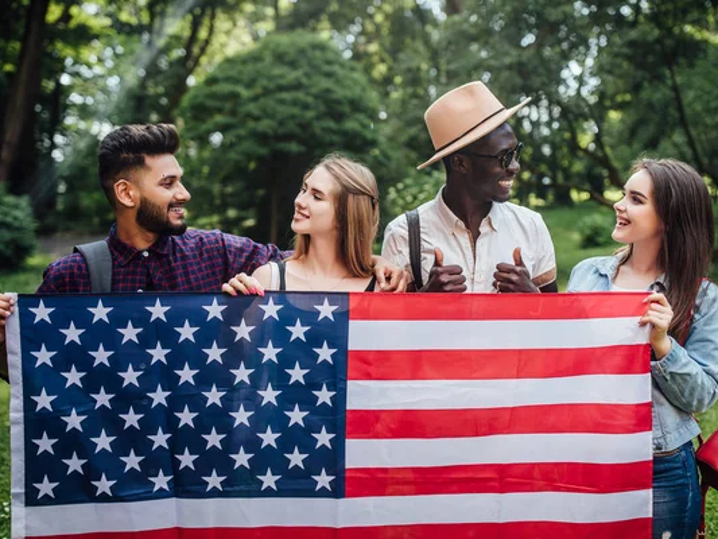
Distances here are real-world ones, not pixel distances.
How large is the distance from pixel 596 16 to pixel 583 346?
1489cm

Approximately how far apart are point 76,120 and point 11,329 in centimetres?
3518

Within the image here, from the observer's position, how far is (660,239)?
3.30 meters

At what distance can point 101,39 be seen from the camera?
97.3 ft

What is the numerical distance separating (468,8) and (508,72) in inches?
93.7

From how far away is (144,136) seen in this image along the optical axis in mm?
3698

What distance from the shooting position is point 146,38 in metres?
32.4

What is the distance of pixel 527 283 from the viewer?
3.49 m

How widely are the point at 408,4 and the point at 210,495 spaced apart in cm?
3159

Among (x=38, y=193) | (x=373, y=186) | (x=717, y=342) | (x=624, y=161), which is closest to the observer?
(x=717, y=342)

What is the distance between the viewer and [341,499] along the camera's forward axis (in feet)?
10.8

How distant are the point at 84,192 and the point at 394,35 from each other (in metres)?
15.0

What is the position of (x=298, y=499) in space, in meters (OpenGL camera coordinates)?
(-0.26, -0.97, -3.31)

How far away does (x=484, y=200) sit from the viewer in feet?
12.5

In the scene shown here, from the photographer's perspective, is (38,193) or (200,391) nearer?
(200,391)

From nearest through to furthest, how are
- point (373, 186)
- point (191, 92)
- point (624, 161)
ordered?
point (373, 186) < point (191, 92) < point (624, 161)

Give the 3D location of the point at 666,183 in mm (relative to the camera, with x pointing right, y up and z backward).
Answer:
(1269, 353, -3223)

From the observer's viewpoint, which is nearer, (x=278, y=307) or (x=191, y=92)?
(x=278, y=307)

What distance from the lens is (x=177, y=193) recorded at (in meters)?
3.76

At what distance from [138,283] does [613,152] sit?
75.6 ft

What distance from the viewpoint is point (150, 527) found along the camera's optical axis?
3.29 meters

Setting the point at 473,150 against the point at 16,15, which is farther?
the point at 16,15

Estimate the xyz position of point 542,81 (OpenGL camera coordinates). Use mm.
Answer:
(3784, 3881, -16125)
